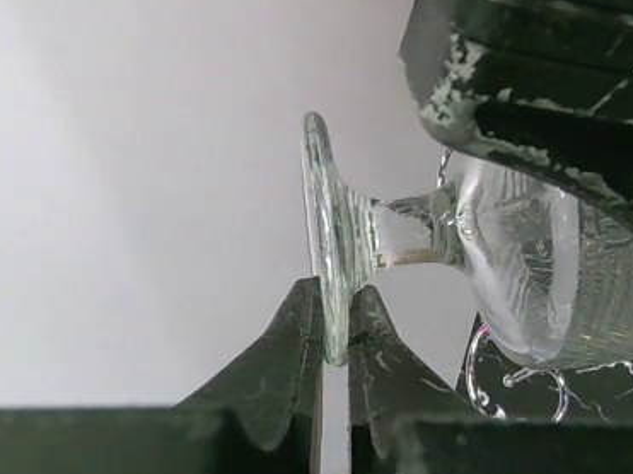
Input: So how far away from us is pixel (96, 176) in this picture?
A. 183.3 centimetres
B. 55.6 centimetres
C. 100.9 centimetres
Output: B
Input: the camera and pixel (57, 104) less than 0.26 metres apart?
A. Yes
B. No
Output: B
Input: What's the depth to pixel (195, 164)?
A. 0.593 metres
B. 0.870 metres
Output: A
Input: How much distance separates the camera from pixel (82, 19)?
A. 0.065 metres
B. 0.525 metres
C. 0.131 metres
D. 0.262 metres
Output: B
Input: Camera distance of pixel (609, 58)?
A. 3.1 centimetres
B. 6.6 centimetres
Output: B
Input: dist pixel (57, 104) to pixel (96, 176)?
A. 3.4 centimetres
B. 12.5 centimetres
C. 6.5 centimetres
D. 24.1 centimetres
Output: C
